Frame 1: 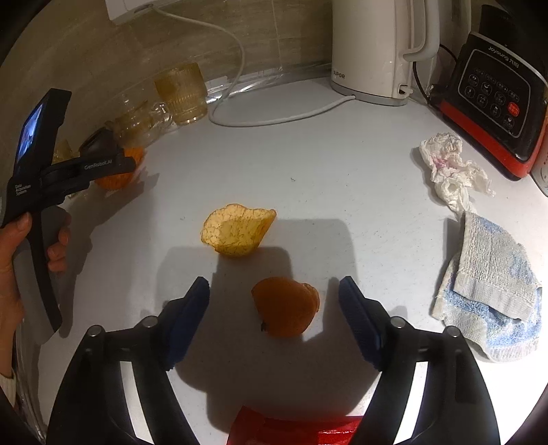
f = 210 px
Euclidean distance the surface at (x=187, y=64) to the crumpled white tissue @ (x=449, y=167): 0.39 m
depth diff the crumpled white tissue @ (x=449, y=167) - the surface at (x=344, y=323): 0.03 m
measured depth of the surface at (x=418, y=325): 0.10 m
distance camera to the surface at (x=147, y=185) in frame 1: 0.21 m
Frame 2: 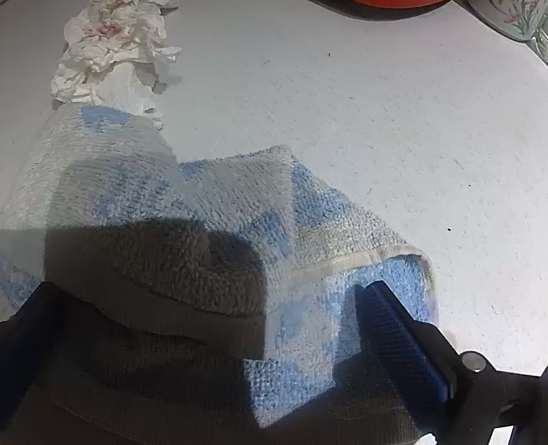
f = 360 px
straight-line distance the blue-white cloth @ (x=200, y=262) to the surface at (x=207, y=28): 0.16 m
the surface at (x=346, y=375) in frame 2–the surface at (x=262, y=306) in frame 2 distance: 0.04 m
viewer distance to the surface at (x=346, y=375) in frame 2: 0.11 m
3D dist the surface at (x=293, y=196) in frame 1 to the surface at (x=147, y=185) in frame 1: 0.17 m
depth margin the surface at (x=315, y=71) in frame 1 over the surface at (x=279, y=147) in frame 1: 0.13 m
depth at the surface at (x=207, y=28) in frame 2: 0.19 m
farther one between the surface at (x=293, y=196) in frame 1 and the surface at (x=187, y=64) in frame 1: the surface at (x=187, y=64) in frame 1
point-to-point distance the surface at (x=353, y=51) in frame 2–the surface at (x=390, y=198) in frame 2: 0.10 m
